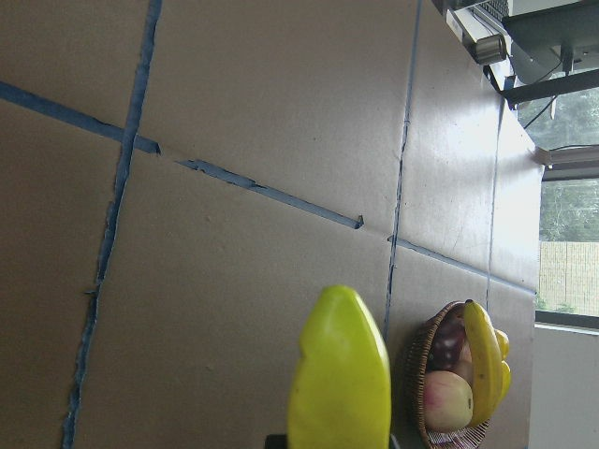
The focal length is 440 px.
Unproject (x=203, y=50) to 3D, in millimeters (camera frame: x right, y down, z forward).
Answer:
(-81, -149, 365)

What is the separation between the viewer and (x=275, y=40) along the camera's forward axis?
43.0 cm

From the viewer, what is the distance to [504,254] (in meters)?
0.983

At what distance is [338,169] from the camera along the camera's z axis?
50.7cm

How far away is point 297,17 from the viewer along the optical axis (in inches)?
17.92

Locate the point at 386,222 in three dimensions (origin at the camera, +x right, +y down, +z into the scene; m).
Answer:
(0.116, -0.007, 0.588)

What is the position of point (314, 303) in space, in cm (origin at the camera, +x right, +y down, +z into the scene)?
(1.5, 8.3, 47.0)

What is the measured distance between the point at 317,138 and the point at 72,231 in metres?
0.276

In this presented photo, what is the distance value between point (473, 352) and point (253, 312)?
0.373 m

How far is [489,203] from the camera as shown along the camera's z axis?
90.7cm

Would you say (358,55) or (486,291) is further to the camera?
(486,291)

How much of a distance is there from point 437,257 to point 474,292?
18.0 cm

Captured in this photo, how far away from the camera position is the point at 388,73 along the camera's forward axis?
1.958 feet

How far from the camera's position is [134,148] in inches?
12.49

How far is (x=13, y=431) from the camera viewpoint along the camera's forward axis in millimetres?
257

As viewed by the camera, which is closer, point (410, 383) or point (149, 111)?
point (149, 111)

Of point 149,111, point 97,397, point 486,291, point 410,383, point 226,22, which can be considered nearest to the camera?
point 97,397

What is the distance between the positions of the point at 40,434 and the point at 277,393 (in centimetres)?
21.4

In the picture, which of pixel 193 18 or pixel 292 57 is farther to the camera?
pixel 292 57

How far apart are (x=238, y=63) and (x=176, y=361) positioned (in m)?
0.262

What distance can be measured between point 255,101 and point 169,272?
0.179 meters

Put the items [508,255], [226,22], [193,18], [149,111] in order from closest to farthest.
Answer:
[149,111], [193,18], [226,22], [508,255]

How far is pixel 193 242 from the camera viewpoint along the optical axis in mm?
355
